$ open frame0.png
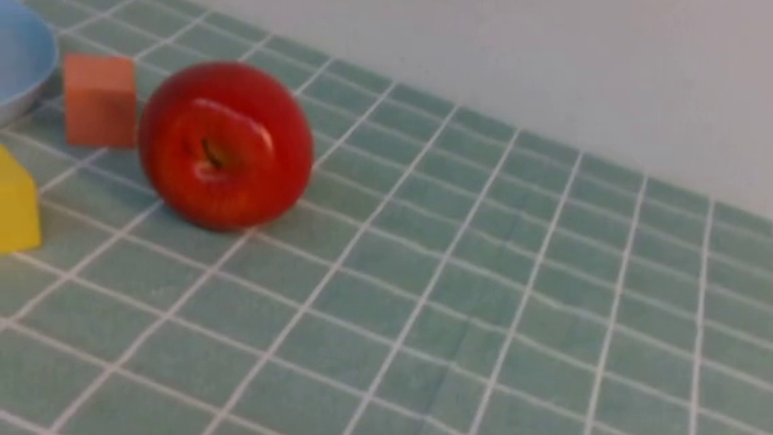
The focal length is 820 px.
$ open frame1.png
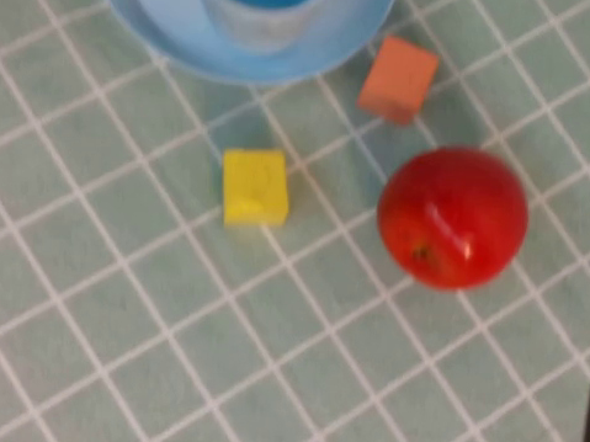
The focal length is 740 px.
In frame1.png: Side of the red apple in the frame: right.
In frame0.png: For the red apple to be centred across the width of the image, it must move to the right.
